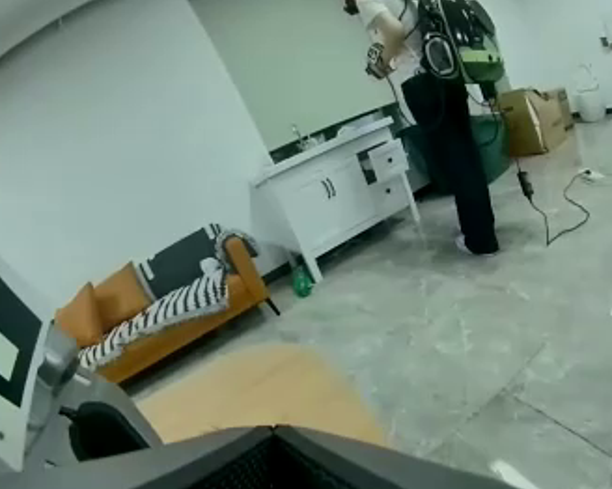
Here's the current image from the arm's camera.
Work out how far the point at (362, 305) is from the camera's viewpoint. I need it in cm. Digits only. 130.0
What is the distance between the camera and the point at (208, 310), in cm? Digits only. 133.7
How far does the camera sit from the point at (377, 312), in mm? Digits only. 1185
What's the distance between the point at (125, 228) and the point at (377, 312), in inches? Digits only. 67.0
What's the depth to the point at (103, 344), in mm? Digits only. 1243
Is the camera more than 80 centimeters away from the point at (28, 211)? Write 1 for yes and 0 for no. 1
